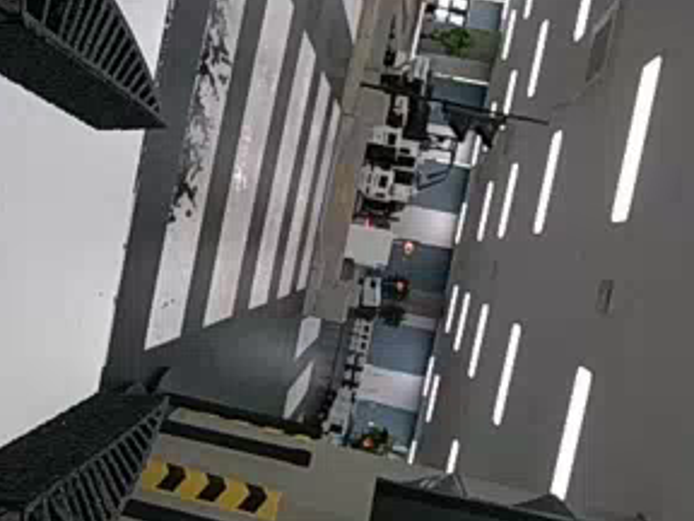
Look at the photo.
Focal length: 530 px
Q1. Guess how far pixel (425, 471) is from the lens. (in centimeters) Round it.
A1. 290 cm.

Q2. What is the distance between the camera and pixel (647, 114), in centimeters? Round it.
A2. 389 cm.

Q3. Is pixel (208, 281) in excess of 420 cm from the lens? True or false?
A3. False.

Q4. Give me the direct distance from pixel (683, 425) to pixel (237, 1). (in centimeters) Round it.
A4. 319 cm.

